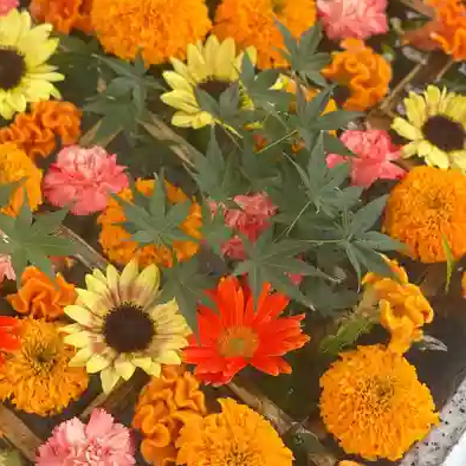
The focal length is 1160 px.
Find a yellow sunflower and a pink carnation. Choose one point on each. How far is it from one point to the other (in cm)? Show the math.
Yellow sunflower: pixel (124, 325), depth ≈ 70.1 cm
Pink carnation: pixel (83, 179), depth ≈ 74.1 cm
Offset in the image plane ≈ 9.3 cm
Depth offset = 74.1 − 70.1 = 4.0 cm
Distance = √(offset in the image plane² + depth offset²) = √(9.3² + 4.0²) = 10.1 cm
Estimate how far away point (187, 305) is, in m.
0.67
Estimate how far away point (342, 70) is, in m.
0.79
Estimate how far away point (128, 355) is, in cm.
69.5
